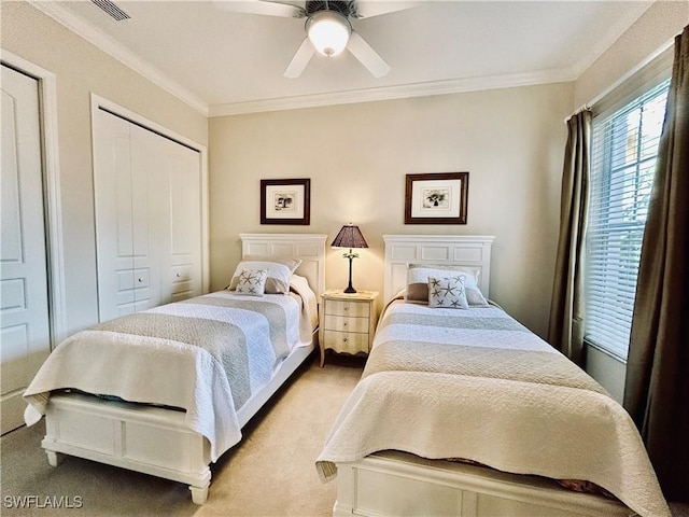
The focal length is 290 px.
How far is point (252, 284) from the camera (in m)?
2.754
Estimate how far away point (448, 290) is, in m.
2.393
